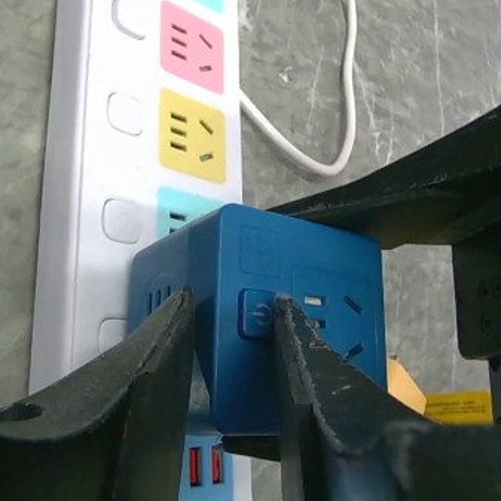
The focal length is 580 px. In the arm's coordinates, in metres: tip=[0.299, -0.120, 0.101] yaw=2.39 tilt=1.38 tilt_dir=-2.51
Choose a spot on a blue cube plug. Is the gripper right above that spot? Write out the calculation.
Blue cube plug: pixel (241, 256)
Where the gripper would land: (235, 307)
Offset right in the picture ≈ -0.002 m
Offset up in the picture ≈ 0.013 m
Picture right, in the arm's axes = (cos(yaw), sin(yaw)) = (cos(2.39), sin(2.39)) = (-0.731, 0.683)
Picture up, in the arm's axes = (-sin(yaw), cos(yaw)) = (-0.683, -0.731)
Move = offset right × picture right + offset up × picture up = -0.002 × (-0.731, 0.683) + 0.013 × (-0.683, -0.731) = (-0.007, -0.011) m
New position = tip + move = (0.299, -0.120) + (-0.007, -0.011) = (0.292, -0.131) m
Length of the move = √((-0.007)² + (-0.011)²) = 0.013 m
Lined up (within 0.02 m)? 0.013 < 0.02, so yes
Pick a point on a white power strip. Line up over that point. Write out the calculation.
White power strip: pixel (143, 139)
Where the gripper would land: (235, 307)
Offset right in the picture ≈ 0.001 m
Offset up in the picture ≈ 0.078 m
Picture right, in the arm's axes = (cos(yaw), sin(yaw)) = (cos(2.39), sin(2.39)) = (-0.731, 0.683)
Picture up, in the arm's axes = (-sin(yaw), cos(yaw)) = (-0.683, -0.731)
Move = offset right × picture right + offset up × picture up = 0.001 × (-0.731, 0.683) + 0.078 × (-0.683, -0.731) = (-0.054, -0.056) m
New position = tip + move = (0.299, -0.120) + (-0.054, -0.056) = (0.245, -0.176) m
Length of the move = √((-0.054)² + (-0.056)²) = 0.078 m
Lined up before moving (within 0.02 m)? 0.078 ≥ 0.02, so no
